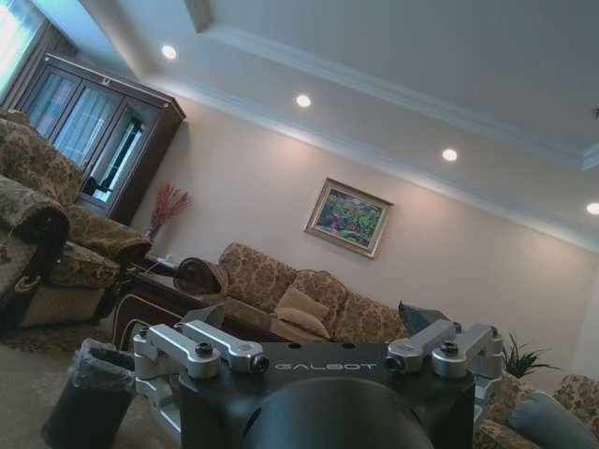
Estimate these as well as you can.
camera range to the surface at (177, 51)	3.83 m
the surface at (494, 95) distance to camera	2.76 m
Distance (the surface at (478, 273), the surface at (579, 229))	1.23 m
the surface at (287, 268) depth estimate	3.65 m
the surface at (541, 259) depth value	3.88 m
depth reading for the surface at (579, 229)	3.92 m
